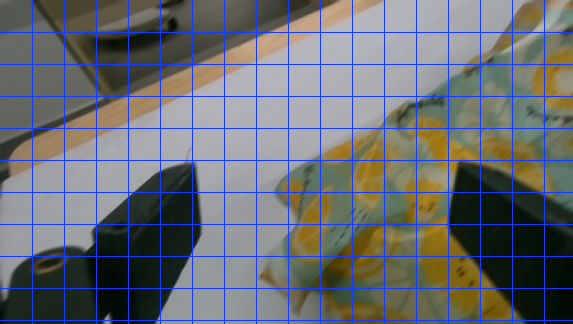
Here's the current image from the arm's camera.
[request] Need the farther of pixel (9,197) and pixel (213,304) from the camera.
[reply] pixel (9,197)
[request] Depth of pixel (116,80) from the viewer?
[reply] approximately 1.449m
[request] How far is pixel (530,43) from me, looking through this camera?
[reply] approximately 0.190m
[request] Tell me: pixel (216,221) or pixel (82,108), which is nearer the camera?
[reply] pixel (216,221)
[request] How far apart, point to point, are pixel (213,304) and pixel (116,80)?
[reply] approximately 1.495m
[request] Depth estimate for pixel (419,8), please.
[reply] approximately 0.438m
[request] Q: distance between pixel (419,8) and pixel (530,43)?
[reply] approximately 0.288m
